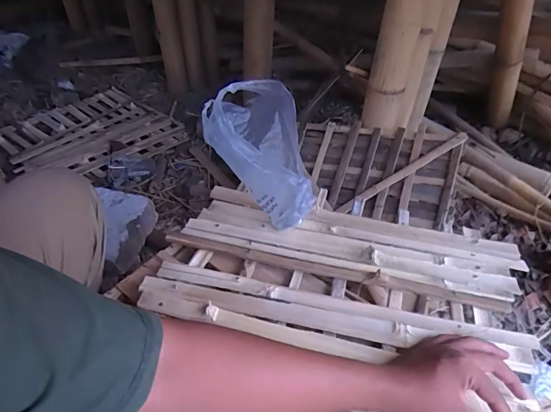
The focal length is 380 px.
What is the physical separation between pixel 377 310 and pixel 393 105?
57.5cm

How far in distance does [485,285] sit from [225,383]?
41.1cm

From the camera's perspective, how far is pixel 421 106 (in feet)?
3.555

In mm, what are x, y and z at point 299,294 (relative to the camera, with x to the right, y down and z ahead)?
(33, 125, 545)

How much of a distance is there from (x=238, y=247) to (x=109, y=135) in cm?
90.1

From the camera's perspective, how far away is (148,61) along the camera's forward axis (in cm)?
166.9

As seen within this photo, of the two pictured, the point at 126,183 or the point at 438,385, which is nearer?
the point at 438,385

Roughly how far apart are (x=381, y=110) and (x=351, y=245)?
1.524ft

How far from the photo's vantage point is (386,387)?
1.309ft

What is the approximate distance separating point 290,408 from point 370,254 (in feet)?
0.907

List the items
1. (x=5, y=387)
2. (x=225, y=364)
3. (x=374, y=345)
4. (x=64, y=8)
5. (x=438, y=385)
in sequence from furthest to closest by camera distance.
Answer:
(x=64, y=8), (x=374, y=345), (x=438, y=385), (x=225, y=364), (x=5, y=387)

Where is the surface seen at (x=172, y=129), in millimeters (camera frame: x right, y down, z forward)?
(-369, -273, 1349)

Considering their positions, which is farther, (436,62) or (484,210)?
(484,210)

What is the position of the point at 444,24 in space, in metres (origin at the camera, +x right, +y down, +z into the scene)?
(0.418, -0.449, 0.925)

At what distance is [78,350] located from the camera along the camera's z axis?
27.8 centimetres

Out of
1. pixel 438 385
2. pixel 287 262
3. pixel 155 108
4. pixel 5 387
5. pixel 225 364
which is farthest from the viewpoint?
pixel 155 108

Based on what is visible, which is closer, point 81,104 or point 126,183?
point 126,183

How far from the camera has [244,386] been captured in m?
0.361

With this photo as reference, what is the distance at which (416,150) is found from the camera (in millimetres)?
903

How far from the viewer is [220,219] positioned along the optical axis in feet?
2.128

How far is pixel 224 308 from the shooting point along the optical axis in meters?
0.523

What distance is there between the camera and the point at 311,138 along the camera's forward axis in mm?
1022

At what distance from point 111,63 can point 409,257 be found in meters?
1.534
